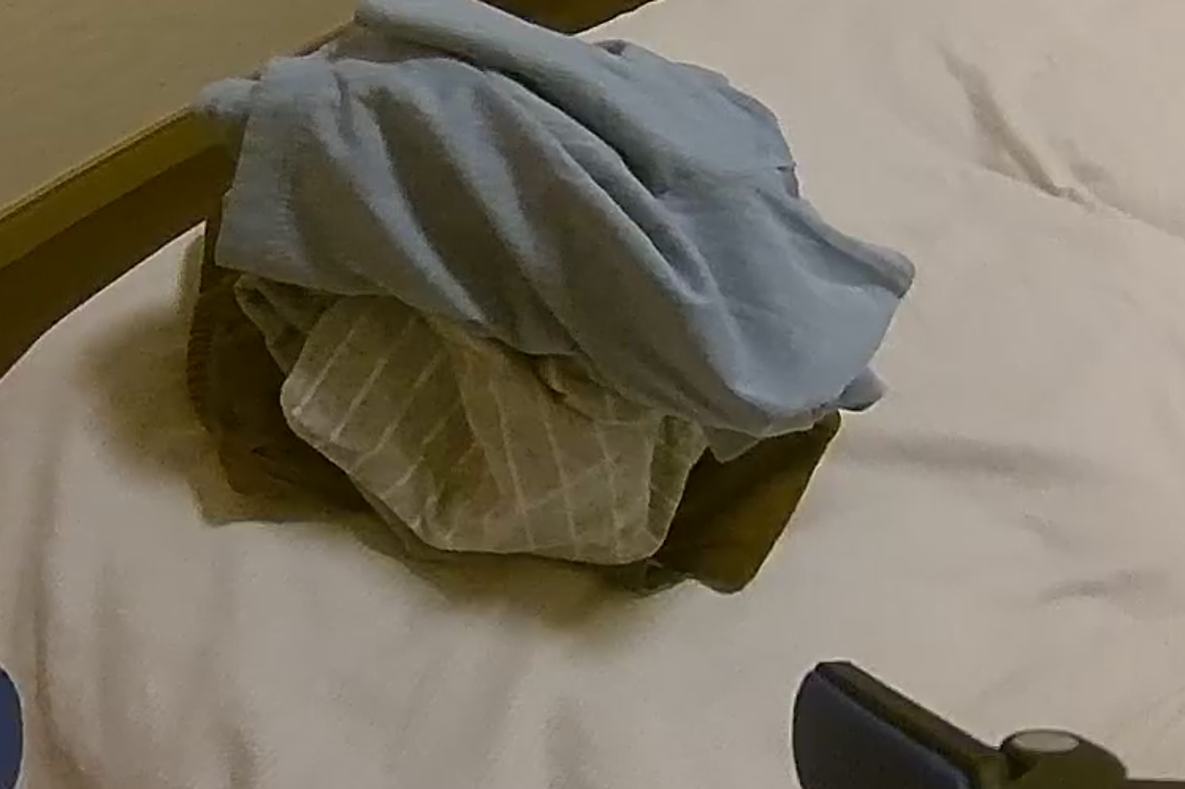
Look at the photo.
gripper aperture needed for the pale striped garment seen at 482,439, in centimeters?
9.2 centimeters.

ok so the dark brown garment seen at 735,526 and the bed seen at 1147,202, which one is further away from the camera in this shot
The bed.

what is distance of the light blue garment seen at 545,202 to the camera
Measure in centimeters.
46.1 centimeters.

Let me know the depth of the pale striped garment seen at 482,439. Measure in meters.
0.522 meters.

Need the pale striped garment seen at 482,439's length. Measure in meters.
0.183 meters.

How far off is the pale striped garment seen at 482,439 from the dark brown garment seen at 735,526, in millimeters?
117 millimeters.

